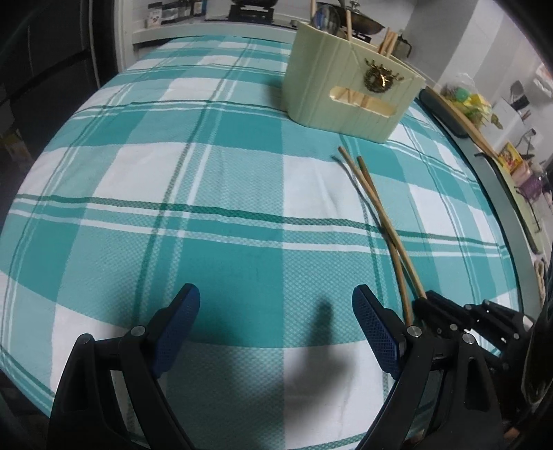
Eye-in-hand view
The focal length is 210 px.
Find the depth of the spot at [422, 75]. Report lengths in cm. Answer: ~65.6 centimeters.
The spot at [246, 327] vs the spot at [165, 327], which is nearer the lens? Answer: The spot at [165, 327].
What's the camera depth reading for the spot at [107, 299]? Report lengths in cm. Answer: ~10.8 centimeters.
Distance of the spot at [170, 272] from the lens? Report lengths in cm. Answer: ~13.0 centimeters.
